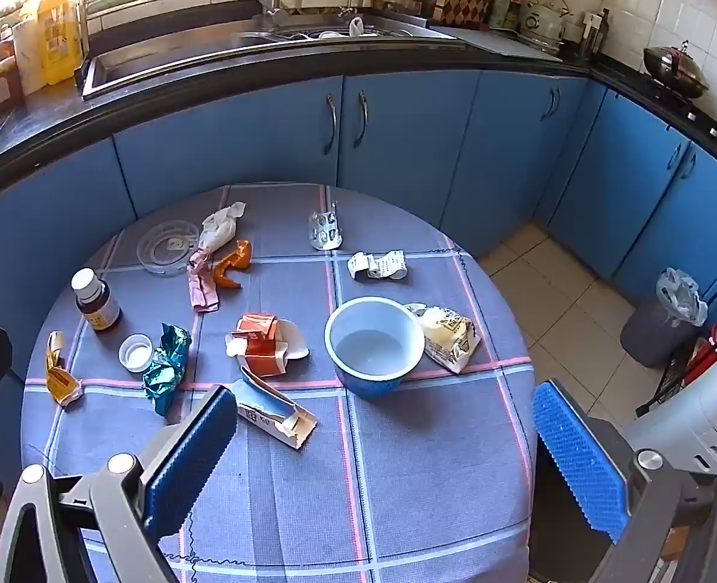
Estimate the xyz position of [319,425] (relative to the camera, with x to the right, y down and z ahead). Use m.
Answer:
(-0.036, 0.120, 0.313)

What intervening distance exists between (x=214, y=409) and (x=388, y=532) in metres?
0.234

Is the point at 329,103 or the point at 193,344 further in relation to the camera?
the point at 329,103

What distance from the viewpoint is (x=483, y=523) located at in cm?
25.6

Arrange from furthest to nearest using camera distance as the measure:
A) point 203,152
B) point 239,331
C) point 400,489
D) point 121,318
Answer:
point 203,152
point 121,318
point 239,331
point 400,489

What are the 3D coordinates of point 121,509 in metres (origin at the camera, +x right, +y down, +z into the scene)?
(-0.050, 0.045, 0.054)

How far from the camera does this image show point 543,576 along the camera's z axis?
38.4cm

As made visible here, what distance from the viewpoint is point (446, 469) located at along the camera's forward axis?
11.45 inches

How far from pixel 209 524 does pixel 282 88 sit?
55.5cm

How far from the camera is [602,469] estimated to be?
0.066m

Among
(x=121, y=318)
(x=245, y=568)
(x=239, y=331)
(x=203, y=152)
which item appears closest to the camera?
(x=245, y=568)

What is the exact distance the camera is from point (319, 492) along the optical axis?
0.272 metres

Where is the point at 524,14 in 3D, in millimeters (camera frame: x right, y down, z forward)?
(685, -1180, 1103)

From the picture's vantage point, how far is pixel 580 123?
113.1cm

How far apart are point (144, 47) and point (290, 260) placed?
2.453 ft

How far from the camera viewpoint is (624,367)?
107.2 centimetres

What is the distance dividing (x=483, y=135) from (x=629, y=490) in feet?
3.173

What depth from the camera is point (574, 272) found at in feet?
4.535

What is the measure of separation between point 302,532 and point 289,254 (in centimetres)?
31.4

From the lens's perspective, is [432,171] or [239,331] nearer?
[239,331]

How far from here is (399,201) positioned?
0.860 metres

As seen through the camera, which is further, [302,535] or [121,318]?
[121,318]

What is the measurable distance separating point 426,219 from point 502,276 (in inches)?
20.17
